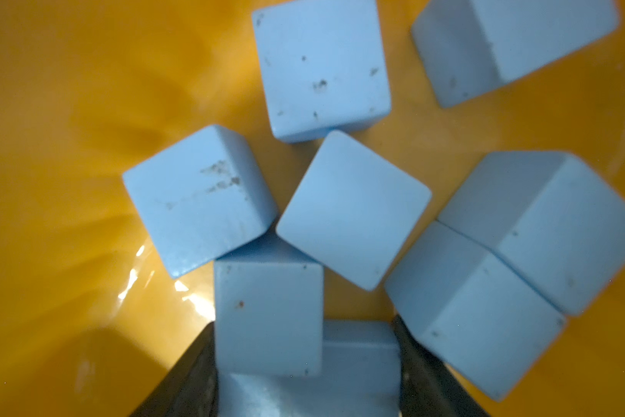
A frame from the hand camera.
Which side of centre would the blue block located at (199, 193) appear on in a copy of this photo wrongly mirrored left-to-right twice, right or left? left
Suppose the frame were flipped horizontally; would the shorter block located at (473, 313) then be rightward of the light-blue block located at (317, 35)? no
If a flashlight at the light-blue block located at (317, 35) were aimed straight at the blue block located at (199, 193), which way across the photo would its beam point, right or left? left
